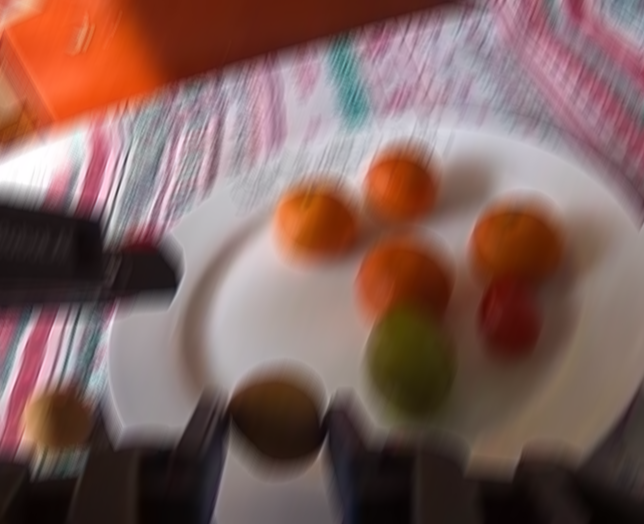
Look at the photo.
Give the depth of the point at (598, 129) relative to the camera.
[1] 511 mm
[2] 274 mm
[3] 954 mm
2
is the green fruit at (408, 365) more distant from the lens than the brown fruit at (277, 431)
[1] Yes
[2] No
1
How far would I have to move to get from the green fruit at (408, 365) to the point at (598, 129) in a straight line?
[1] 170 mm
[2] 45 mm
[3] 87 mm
1
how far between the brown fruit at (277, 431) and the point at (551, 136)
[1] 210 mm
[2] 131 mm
1
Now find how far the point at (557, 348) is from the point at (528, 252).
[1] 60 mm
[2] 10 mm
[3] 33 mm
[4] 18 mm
3
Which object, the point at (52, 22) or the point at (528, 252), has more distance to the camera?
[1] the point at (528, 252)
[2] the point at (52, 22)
2
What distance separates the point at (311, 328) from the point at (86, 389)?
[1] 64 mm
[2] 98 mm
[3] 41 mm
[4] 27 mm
2
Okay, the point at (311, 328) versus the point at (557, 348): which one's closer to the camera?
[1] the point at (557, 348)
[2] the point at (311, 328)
1
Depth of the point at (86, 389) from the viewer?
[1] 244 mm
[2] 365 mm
1
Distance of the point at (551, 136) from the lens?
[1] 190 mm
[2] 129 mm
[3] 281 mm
3
